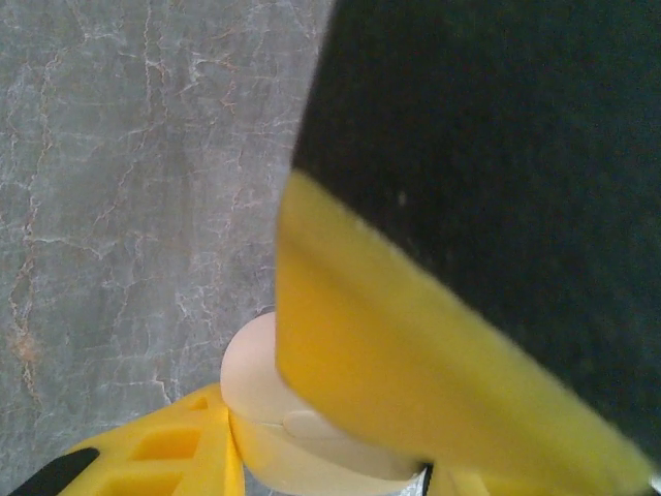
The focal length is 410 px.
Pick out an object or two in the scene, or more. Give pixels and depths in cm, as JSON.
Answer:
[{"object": "case", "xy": [274, 408], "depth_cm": 7.3}]

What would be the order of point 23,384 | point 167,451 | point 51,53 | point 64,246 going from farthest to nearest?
point 51,53 > point 64,246 > point 23,384 > point 167,451

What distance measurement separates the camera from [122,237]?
0.247m

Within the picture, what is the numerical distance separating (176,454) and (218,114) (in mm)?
251

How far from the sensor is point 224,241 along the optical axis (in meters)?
0.259

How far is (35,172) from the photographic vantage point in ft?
0.810

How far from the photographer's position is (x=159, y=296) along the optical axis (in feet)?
0.797

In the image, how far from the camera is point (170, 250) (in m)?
0.251

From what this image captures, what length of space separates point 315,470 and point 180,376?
0.604 ft

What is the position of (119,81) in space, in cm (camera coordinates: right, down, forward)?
(-14.0, -11.4, 27.2)

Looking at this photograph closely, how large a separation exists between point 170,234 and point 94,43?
14.7 centimetres

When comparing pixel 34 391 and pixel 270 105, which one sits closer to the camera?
pixel 34 391

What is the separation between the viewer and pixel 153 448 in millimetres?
70

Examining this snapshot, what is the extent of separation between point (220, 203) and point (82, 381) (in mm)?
130

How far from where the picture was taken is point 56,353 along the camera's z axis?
0.736ft

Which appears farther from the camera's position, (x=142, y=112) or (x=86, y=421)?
(x=142, y=112)

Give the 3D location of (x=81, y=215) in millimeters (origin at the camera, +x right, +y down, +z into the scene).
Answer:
(-149, -20, 246)

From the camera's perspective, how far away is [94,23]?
11.01 inches
